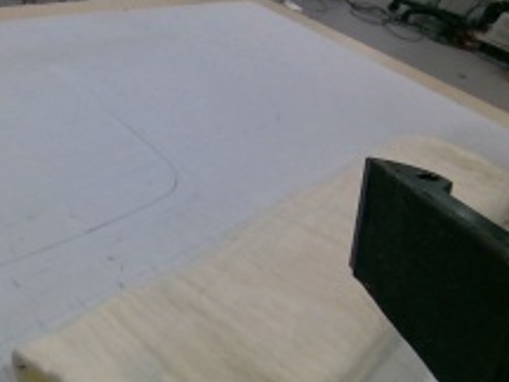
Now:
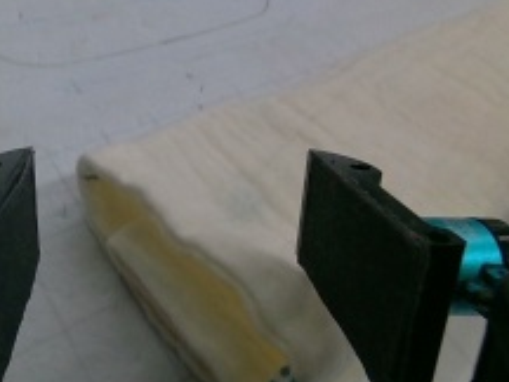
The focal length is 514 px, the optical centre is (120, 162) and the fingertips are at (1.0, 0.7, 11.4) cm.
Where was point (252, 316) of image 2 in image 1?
out of view
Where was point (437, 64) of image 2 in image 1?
[306, 225]
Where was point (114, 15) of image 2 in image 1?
[46, 212]
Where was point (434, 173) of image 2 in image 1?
[302, 325]
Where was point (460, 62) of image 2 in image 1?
[325, 220]
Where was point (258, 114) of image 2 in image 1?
[159, 291]
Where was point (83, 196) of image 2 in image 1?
out of view
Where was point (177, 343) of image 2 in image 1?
out of view
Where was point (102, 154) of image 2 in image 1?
[28, 348]
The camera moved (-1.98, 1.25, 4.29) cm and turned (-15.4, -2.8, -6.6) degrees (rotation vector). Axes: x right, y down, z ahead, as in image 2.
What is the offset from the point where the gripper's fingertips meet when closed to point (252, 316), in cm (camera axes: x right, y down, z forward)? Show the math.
In image 1: out of view, so can't triangulate
Estimated depth ≈ 8.7 cm
Right of the camera = (x − centre x) × depth / focal length = (252 − 120) × 8.7 / 514 = 2.2 cm
Down from the camera = (y − centre y) × depth / focal length = (316 − 162) × 8.7 / 514 = 2.6 cm
Offset = (right, down, depth) − fingertips = (2.2, 2.6, 8.7) − (1.0, 0.7, 11.4) = (1.2, 1.9, -2.7) cm
Between the fingers? maybe
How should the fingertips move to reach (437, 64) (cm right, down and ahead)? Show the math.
In image 1: (306, 225)
Lens distortion: small
Without the rotation = (306, 225) rotated by (15.4, 2.8, 6.6) degrees = (334, 109)
Shift in x = 334 − 437 = -103 px
Pixels from centre = 334 − 120 = 214 px
Depth = (focal length × move right − pixels from centre × move ahead) / shift = (514 × (-1.98) − 214 × 4.29) / (-103) = (-1017.72 − 918.06) / (-103) = -1935.78 / (-103) = 18.8 cm
Right of the camera = (x − centre x) × depth / focal length = (437 − 120) × 18.8 / 514 = 11.6 cm
Down from the camera = (y − centre y) × depth / focal length = (64 − 162) × 18.8 / 514 = -3.6 cm
Offset = (right, down, depth) − fingertips = (11.6, -3.6, 18.8) − (1.0, 0.7, 11.4) = (10.6, -4.3, 7.4) cm
Between the fingers? no
